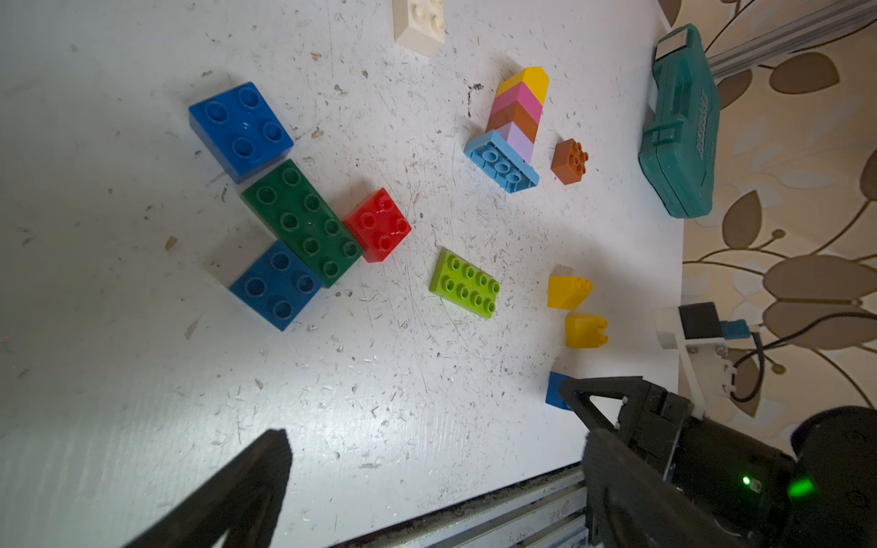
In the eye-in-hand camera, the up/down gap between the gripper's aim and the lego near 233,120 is 8.4 centimeters up.
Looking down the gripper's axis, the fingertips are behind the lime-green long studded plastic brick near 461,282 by 14.7 centimeters.
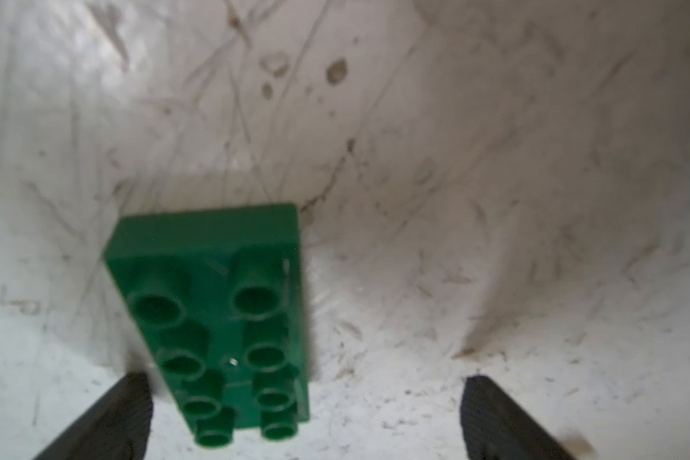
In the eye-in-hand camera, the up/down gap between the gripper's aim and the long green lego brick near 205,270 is 4.8 centimeters up.
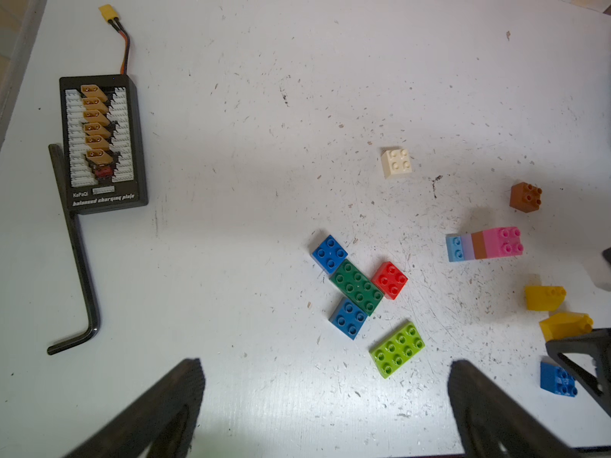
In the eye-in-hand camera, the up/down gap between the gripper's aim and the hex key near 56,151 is 3.4 centimeters up.
